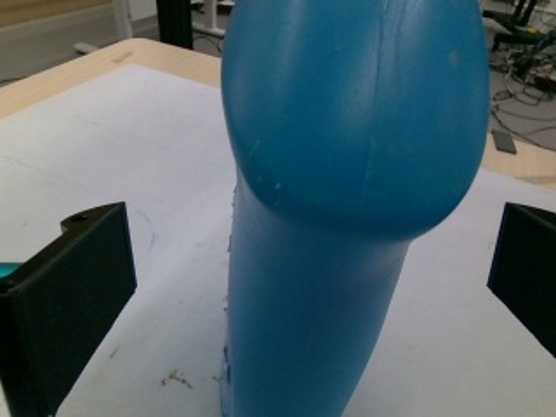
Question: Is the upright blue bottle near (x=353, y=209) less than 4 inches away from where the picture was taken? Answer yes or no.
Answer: yes

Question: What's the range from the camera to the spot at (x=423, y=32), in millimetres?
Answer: 59 millimetres

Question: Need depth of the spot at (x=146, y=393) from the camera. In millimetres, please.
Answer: 170 millimetres

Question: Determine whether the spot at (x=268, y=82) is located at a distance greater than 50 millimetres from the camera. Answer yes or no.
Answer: yes

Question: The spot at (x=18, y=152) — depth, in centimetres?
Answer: 29.1 centimetres

